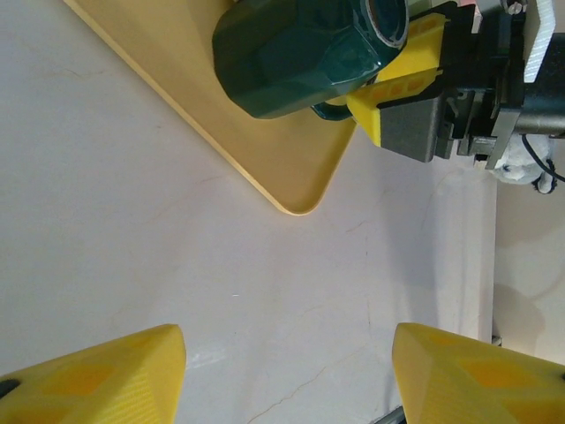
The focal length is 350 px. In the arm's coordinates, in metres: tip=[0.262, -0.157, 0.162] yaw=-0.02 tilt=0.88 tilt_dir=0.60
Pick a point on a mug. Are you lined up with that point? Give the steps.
Mug: pixel (291, 57)
Going straight down, the gripper lands at: (110, 277)
Gap right in the picture ≈ 0.076 m
Gap up in the picture ≈ 0.126 m
Picture right, in the arm's axes = (cos(yaw), sin(yaw)) = (cos(-0.02), sin(-0.02)) = (1.000, -0.020)
Picture up, in the arm's axes = (-sin(yaw), cos(yaw)) = (0.020, 1.000)
Move = gap right · picture right + gap up · picture up = 0.076 · (1.000, -0.020) + 0.126 · (0.020, 1.000) = (0.079, 0.124) m
Target = tip + move = (0.262, -0.157) + (0.079, 0.124) = (0.341, -0.033) m
Length of the move = √(0.079² + 0.124²) = 0.147 m
Lined up (within 0.02 m)? 0.147 ≥ 0.02, so no
